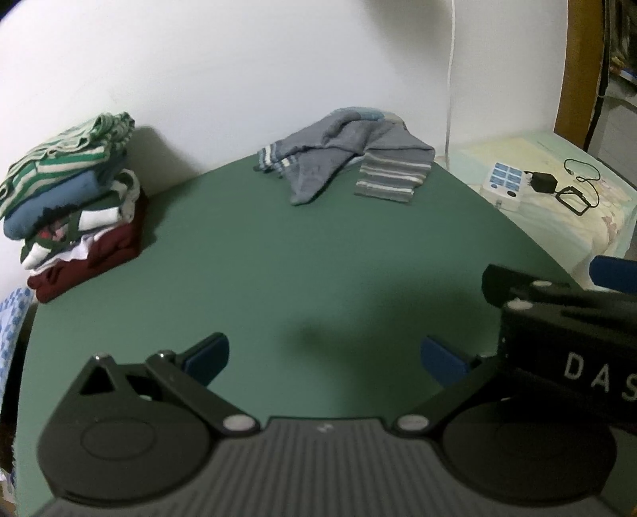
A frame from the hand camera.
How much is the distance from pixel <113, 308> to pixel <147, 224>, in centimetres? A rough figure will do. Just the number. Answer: 18
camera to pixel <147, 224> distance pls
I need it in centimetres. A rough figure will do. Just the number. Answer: 44
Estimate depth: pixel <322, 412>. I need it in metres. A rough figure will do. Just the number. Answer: 0.22
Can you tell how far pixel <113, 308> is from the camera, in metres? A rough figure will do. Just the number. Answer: 0.32
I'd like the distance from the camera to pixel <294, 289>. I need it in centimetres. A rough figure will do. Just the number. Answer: 31
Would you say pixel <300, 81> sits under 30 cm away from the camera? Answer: Nope.
